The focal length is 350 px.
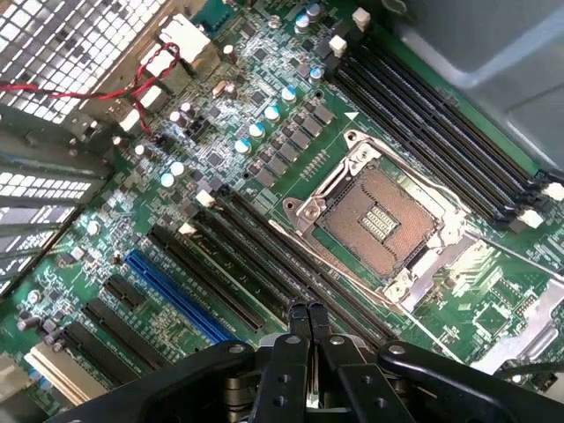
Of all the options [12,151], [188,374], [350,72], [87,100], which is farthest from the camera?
[350,72]

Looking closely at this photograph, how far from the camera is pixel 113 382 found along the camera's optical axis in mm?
210

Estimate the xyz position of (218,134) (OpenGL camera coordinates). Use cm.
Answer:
(-3.8, 5.0, -21.3)

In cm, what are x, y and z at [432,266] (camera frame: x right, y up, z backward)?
(8.8, -3.0, -20.1)

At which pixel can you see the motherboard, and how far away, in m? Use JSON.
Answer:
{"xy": [265, 176], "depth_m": 0.205}

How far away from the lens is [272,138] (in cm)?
21.2

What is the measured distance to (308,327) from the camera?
131mm

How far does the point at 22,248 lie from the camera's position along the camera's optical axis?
7.69 inches

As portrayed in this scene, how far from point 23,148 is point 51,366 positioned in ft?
0.431

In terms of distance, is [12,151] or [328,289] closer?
[12,151]

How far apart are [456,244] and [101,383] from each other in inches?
9.19

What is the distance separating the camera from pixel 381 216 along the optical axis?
21.0 cm

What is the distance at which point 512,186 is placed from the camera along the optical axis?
0.669 ft

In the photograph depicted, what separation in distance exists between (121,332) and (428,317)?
0.620 feet

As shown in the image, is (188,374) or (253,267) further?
(253,267)

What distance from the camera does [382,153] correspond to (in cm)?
20.9

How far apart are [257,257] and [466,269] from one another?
0.417ft

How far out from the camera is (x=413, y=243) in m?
0.208
